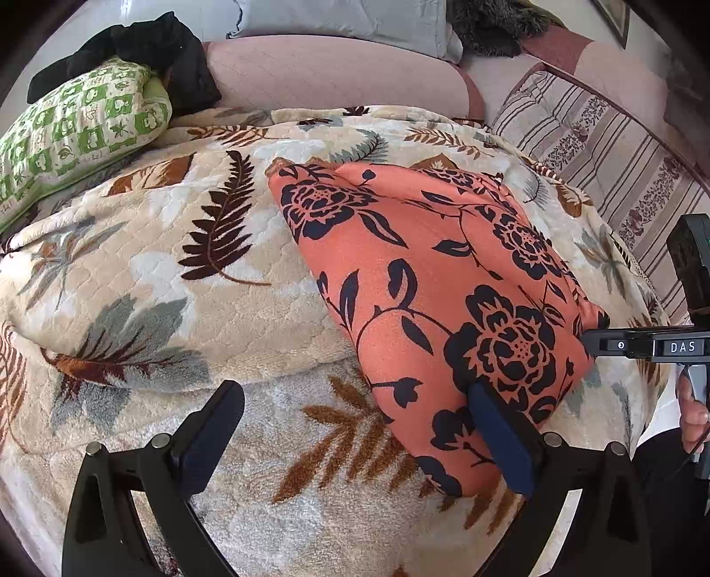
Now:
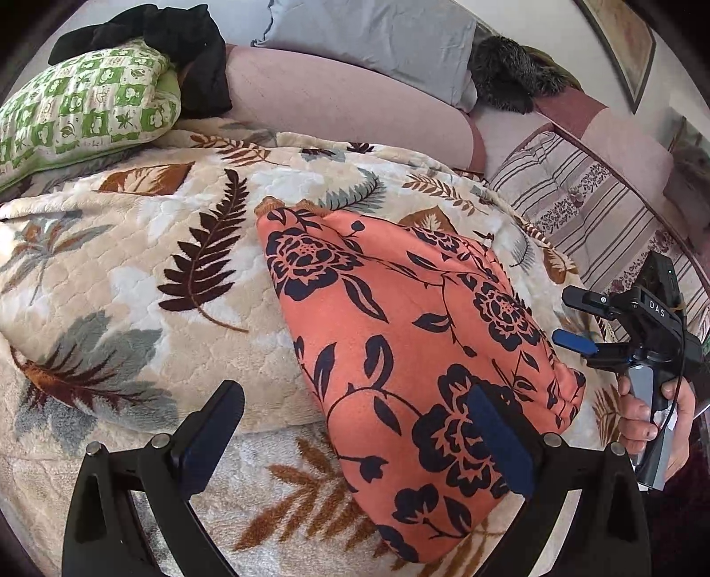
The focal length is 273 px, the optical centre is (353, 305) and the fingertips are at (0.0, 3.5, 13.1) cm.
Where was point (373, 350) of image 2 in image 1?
[396, 273]
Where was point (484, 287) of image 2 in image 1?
[503, 219]
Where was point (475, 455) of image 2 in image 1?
[509, 375]
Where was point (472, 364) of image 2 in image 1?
[500, 286]
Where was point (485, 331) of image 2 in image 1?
[509, 258]
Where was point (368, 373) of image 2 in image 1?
[393, 294]
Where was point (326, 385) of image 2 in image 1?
[352, 312]
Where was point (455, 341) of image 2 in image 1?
[478, 265]
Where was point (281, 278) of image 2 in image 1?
[298, 223]
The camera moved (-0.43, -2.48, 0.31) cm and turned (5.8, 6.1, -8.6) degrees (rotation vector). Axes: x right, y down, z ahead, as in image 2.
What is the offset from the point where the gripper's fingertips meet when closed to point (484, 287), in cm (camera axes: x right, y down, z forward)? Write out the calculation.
In image 1: (503, 219)
Lens distortion: too large to triangulate
Depth ≈ 21.6 cm
Right of the camera ≈ 11.3 cm
Down from the camera ≈ -1.5 cm
From the fingertips = (right, down, depth) - fingertips = (11.3, -1.5, 21.6) - (0.0, 3.5, 13.1) = (11.3, -5.0, 8.5) cm
Is that point where the fingertips would close? no
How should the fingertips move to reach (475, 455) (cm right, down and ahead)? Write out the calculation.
In image 1: (509, 375)
Lens distortion: too large to triangulate
Depth ≈ 11.7 cm
Right of the camera ≈ 6.4 cm
Down from the camera ≈ 7.9 cm
From the fingertips = (right, down, depth) - fingertips = (6.4, 7.9, 11.7) - (0.0, 3.5, 13.1) = (6.4, 4.4, -1.4) cm
Is that point where the fingertips would close? no
